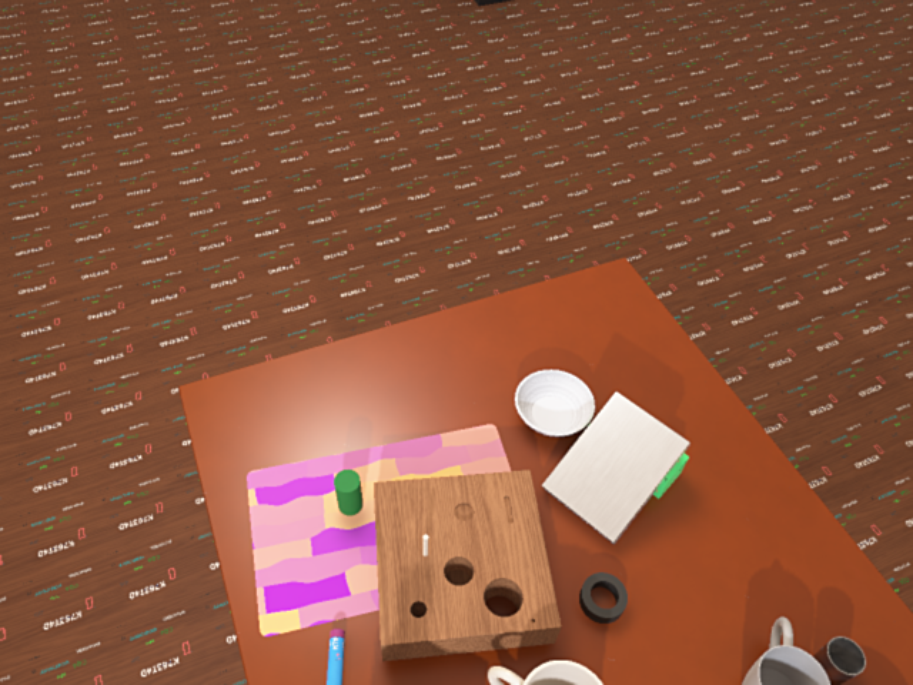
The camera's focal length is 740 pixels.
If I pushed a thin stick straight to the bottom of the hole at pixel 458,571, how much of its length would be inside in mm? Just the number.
36
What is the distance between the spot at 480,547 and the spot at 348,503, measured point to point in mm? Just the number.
165
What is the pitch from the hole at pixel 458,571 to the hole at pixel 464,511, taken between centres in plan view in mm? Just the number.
71
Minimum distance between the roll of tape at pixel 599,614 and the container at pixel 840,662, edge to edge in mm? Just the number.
205
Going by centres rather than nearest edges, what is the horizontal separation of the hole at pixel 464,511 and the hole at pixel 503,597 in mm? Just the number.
107
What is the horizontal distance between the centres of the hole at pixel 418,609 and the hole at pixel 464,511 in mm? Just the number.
123
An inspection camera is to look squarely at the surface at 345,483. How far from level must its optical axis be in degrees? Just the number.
89
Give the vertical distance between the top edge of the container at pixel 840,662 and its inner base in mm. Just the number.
39
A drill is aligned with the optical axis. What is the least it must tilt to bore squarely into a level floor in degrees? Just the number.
40
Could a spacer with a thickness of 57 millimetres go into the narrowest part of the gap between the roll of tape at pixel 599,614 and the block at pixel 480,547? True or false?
False
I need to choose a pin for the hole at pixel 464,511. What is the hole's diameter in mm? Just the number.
23
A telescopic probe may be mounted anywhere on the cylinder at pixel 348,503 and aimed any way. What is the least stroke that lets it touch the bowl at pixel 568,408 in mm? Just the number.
226
